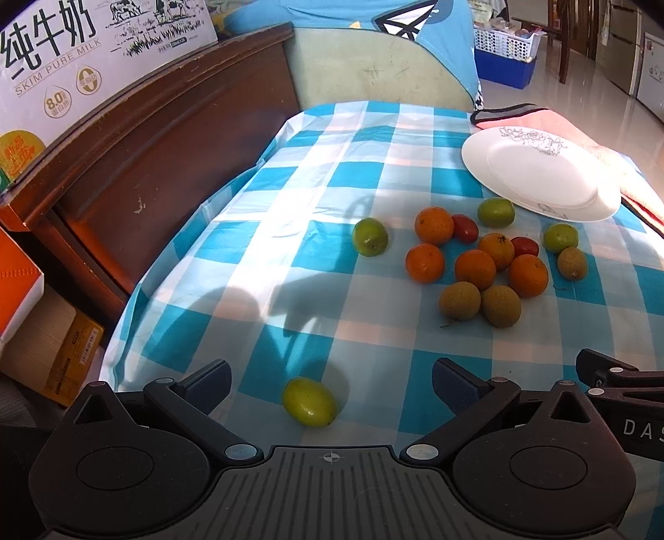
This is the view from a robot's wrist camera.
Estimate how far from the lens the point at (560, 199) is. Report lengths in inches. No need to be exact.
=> roughly 10 inches
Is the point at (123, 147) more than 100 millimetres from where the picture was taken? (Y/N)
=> Y
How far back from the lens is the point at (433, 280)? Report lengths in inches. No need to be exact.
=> roughly 9 inches
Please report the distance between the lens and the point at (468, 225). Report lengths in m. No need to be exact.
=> roughly 0.24 metres
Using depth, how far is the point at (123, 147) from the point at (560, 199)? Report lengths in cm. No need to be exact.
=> roughly 43 centimetres
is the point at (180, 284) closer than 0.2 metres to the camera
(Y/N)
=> N
